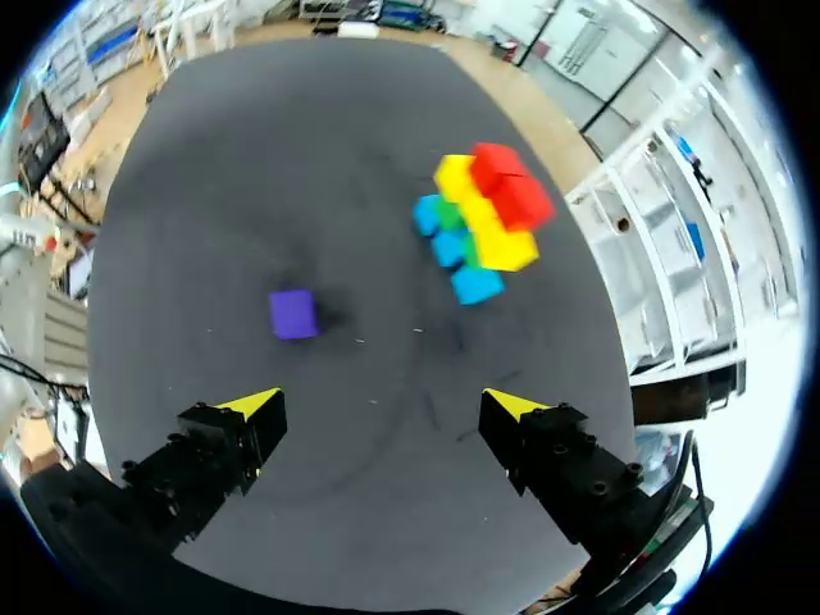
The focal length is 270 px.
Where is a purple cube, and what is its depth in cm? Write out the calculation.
Pixel: (291, 306)
Opposite edges: (291, 291), (296, 339)
Size in pixels = √((296 − 291)² + (339 − 291)²) = 48 px
True size ≈ 3.3 cm
Depth = focal length × true size / size in pixels = 270 × 3.3 / 48 = 18.6 cm
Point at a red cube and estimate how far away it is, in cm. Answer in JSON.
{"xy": [496, 160], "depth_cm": 15.6}
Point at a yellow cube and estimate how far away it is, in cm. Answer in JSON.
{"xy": [454, 180], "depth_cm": 19.7}
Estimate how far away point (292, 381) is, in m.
0.19
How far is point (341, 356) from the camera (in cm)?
20.6
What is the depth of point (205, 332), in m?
0.18
